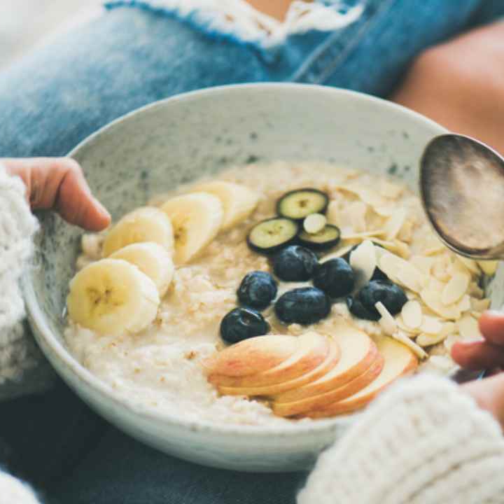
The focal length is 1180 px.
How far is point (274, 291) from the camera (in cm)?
48.8
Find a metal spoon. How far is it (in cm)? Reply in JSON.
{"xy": [492, 232], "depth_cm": 47.2}
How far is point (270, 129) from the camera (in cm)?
56.1
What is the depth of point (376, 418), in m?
0.404
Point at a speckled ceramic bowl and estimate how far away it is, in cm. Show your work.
Location: (195, 155)
Edges: (106, 417), (306, 87)
Apparent span = sqrt((306 - 106)**2 + (417 - 87)**2) = 386 px
Real span ~ 17.8 cm
Distance from the camera = focal length * real span / apparent span = 1180 * 17.8 / 386 = 54.4 cm
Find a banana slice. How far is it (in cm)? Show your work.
Location: (112, 297)
Edges: (68, 292), (157, 303)
Apparent span = sqrt((157 - 68)**2 + (303 - 292)**2) = 90 px
Real span ~ 3.7 cm
Distance from the camera = focal length * real span / apparent span = 1180 * 3.7 / 90 = 48.5 cm
